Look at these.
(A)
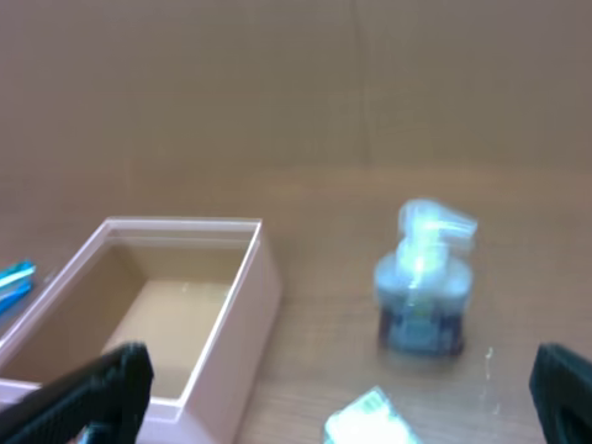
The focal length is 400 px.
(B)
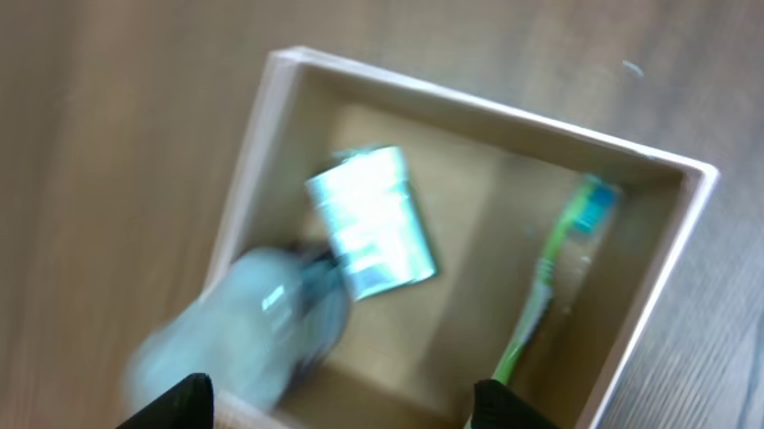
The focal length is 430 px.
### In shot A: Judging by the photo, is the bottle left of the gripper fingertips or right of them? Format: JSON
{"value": "right"}

